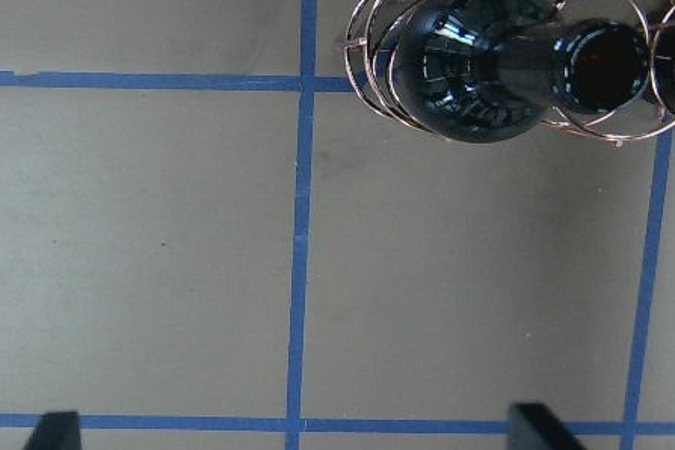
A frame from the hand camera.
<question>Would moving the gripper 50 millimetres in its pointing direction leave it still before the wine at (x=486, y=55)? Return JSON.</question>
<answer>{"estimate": true}</answer>
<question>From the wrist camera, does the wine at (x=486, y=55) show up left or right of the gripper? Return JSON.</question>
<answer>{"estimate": "right"}</answer>
